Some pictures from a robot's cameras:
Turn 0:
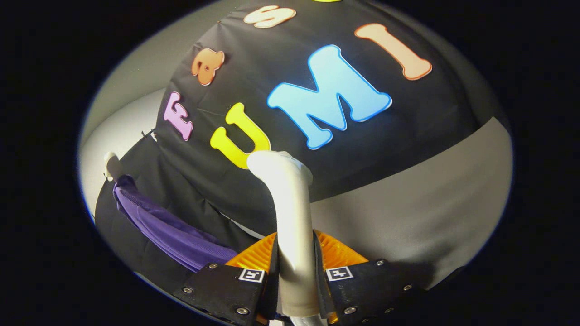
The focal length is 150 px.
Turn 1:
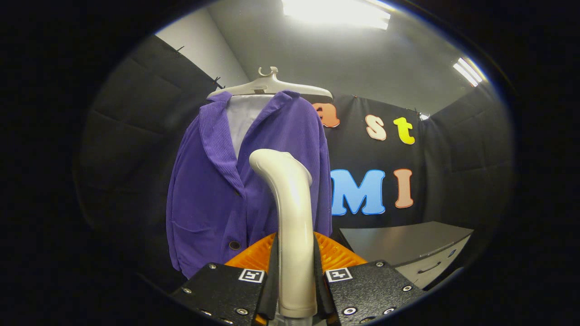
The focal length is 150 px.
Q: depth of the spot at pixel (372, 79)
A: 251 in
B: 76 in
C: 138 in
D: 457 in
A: B
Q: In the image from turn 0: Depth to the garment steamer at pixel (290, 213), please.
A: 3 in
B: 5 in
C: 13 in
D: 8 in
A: B
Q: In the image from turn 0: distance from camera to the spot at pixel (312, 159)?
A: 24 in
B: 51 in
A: A
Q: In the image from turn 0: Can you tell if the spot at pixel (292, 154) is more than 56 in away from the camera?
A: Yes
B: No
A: B
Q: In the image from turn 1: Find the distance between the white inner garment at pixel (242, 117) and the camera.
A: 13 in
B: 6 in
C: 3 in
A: A
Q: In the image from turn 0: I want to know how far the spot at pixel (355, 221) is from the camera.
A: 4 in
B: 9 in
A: B
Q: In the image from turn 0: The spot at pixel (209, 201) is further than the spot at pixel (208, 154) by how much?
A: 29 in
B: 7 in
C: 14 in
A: B
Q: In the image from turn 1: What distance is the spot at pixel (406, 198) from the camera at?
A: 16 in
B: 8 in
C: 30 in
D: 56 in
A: C
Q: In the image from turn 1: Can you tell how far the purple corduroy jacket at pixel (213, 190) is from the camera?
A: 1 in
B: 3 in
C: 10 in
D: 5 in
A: C
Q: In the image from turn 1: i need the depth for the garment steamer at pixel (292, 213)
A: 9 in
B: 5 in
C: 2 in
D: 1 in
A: B
